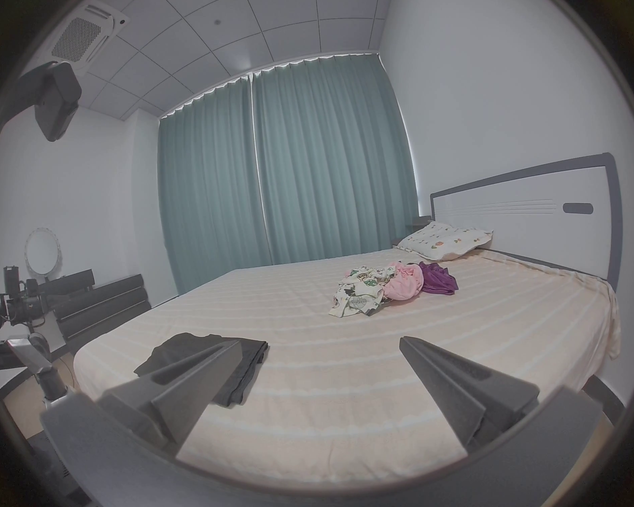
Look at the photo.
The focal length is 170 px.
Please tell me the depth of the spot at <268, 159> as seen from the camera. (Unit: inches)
around 70.0 inches
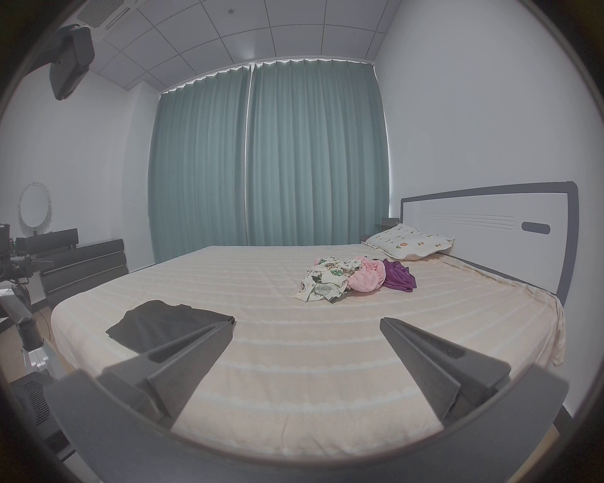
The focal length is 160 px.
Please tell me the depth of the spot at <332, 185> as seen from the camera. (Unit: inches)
around 70.4 inches
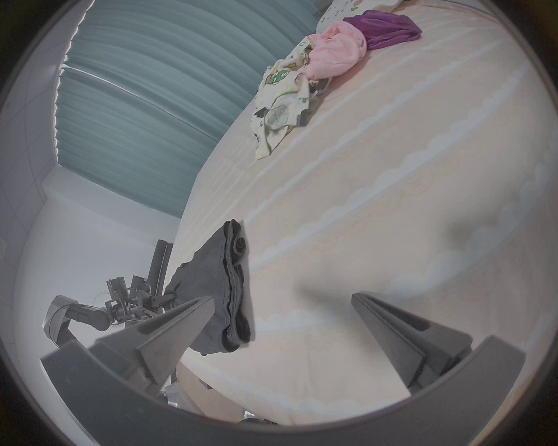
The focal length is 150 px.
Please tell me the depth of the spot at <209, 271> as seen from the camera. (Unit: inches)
around 9.2 inches
